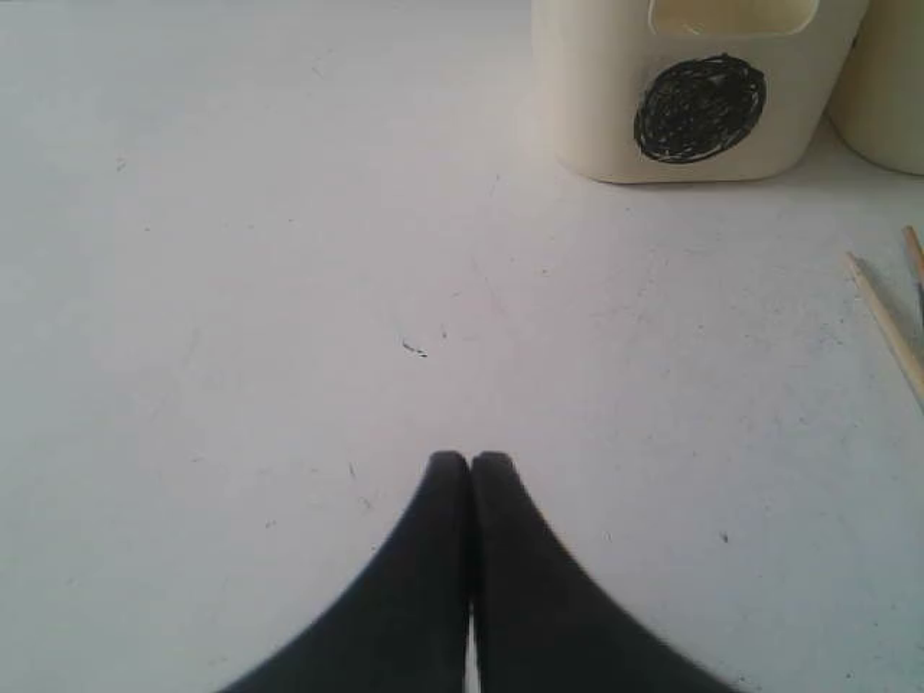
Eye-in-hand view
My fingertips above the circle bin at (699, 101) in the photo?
no
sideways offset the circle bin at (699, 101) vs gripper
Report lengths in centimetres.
12.4 centimetres to the right
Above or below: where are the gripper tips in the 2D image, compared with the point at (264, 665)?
above
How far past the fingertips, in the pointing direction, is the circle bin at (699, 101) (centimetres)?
about 29.1 centimetres
